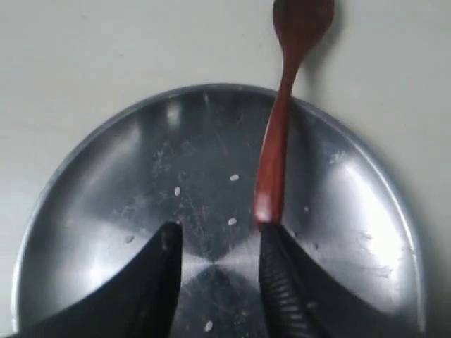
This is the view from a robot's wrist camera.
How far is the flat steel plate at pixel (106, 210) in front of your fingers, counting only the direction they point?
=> 6.7 centimetres
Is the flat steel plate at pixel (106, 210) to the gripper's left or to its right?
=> left
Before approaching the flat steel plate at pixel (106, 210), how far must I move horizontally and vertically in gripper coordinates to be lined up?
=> left by 6.3 centimetres, down by 2.3 centimetres
